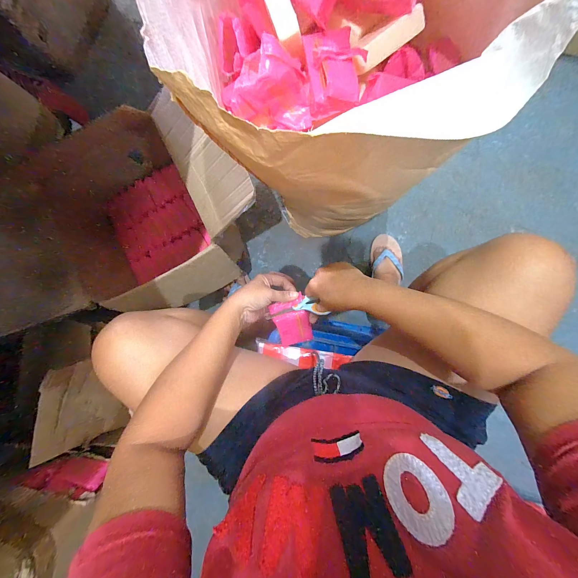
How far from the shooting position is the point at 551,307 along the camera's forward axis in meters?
0.301

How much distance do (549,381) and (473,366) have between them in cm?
6.0

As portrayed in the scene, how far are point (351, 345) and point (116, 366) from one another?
416mm

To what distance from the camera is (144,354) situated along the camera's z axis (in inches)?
14.22

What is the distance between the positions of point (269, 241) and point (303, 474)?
0.660m

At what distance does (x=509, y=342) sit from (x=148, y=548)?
40.2 cm

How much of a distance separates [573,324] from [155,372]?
111.3 cm

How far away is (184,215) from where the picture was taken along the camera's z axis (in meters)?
0.747

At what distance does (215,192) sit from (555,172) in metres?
0.943

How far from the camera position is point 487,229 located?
73.7 centimetres

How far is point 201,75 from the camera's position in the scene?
28.7 cm

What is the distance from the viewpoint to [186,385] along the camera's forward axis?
0.329 meters

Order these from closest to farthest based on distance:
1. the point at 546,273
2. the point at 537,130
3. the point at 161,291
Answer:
the point at 546,273 < the point at 161,291 < the point at 537,130

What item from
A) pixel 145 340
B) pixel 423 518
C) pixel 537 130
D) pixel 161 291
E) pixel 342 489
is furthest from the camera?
pixel 537 130

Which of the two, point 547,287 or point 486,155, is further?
point 486,155

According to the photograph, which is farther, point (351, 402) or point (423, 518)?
point (351, 402)

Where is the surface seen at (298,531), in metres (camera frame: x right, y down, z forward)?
(0.007, 0.197, 0.202)

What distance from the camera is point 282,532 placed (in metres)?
0.200

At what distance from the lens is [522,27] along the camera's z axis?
0.175 metres

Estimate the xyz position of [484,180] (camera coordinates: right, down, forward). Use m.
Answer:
(0.585, -0.326, 0.746)

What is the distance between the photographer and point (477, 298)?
333mm

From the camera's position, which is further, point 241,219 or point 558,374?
point 241,219

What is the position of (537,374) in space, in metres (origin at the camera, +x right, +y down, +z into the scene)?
(0.247, 0.085, 0.248)
